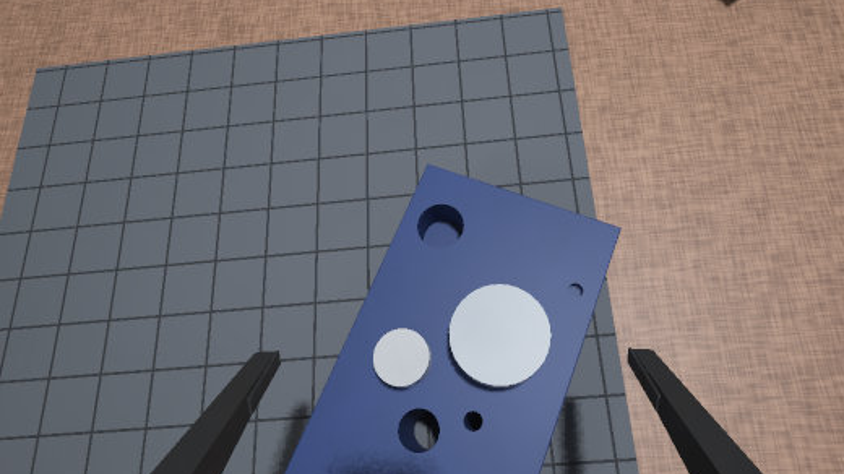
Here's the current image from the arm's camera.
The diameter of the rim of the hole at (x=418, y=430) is 1.6 centimeters.
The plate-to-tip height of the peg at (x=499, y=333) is 1.2 centimeters.
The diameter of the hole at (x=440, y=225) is 2.0 centimeters.
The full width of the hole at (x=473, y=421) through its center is 0.7 centimeters.
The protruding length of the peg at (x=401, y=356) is 0.9 centimeters.
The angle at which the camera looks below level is 69°.
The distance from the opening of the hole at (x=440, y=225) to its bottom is 1.9 centimeters.
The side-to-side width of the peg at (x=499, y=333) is 3.8 centimeters.
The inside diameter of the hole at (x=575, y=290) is 0.6 centimeters.
